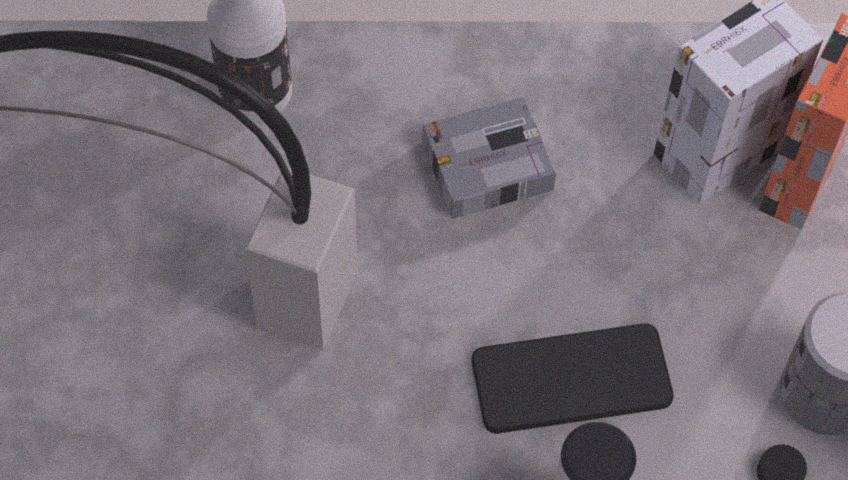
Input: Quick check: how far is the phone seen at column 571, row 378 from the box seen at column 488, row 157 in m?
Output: 0.20 m
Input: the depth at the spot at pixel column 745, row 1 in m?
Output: 2.44 m
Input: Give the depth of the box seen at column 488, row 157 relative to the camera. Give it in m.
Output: 1.50 m
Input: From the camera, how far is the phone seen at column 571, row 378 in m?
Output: 1.43 m
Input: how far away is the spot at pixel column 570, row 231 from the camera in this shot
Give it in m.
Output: 1.51 m
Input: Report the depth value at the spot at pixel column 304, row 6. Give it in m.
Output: 2.43 m
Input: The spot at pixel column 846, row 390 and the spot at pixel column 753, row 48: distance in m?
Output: 0.27 m
